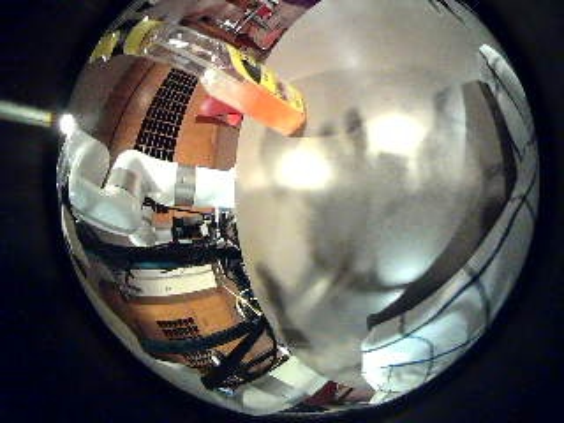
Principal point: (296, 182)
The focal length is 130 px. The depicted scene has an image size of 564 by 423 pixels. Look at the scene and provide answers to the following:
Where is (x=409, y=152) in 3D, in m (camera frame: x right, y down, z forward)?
(0.078, -0.019, 0.075)

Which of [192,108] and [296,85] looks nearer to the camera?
[296,85]

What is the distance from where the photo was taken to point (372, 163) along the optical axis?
0.091m

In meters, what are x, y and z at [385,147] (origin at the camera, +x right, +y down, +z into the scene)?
(0.064, -0.024, 0.086)

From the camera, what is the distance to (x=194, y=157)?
7.526ft

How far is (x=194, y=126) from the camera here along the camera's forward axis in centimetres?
229.9

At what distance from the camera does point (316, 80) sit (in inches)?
5.28

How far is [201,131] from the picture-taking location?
2.440 m

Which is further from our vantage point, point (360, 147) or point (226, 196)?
point (226, 196)

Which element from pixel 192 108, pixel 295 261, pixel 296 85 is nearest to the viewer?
pixel 295 261

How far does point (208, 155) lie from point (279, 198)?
3182 mm

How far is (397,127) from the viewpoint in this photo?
3.19 inches

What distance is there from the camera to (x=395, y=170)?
0.264ft

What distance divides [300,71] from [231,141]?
2337 mm

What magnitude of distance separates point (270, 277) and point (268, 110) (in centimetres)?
18.9

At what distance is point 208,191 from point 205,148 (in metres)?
3.030

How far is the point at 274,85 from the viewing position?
9.8cm

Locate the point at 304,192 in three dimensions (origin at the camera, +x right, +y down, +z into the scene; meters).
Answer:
(0.004, 0.013, 0.126)

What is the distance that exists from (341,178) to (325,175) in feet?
0.050

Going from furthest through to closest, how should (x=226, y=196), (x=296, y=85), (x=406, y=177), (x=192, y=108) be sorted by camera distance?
(x=192, y=108) > (x=226, y=196) > (x=296, y=85) > (x=406, y=177)

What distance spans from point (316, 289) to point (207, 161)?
320.6 cm

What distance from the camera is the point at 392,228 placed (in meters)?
0.077

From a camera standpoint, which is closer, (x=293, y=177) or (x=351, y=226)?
(x=351, y=226)
